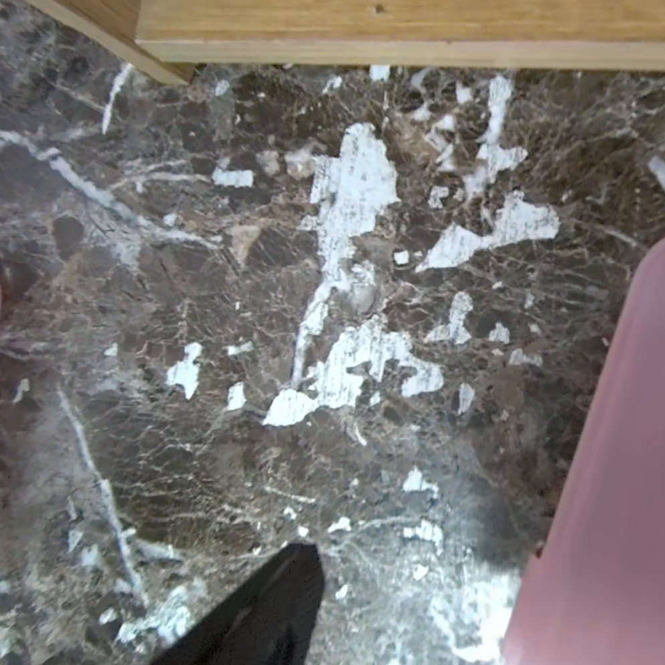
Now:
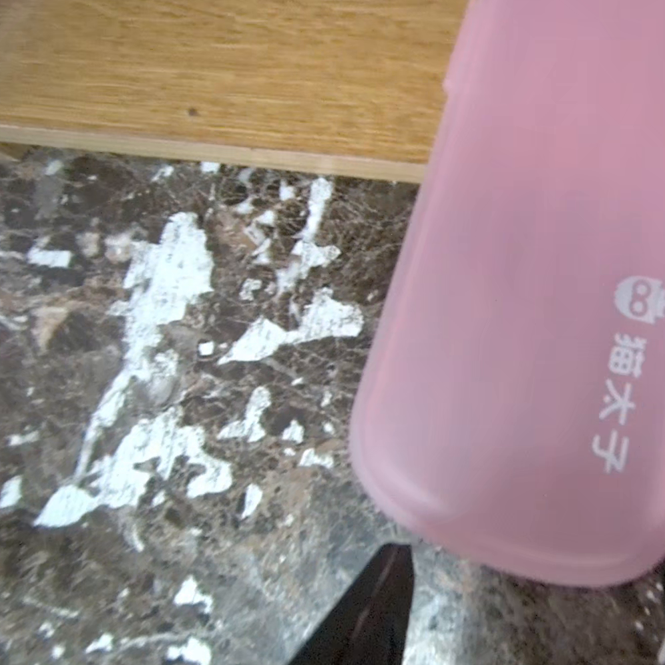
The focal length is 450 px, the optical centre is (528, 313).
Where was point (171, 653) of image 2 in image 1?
[406, 533]
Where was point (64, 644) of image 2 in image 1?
[307, 525]
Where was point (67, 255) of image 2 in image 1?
[249, 174]
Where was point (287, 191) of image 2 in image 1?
[464, 93]
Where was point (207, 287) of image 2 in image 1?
[394, 197]
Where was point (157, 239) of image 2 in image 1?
[336, 152]
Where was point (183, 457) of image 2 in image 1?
[393, 361]
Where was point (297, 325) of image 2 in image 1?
[491, 230]
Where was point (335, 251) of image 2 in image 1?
[522, 152]
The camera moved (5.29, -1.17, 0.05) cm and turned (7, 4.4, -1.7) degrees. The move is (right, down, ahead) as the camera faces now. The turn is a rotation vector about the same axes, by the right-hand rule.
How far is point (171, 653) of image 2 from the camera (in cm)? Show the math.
Same point in image 1: (406, 533)
Lens distortion: small, but non-square pixels can throw off triangulation
Depth by eye ≈ 13.2 cm
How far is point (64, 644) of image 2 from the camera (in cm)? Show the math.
Same point in image 1: (307, 525)
Lens distortion: small, but non-square pixels can throw off triangulation
Depth by eye ≈ 13.6 cm
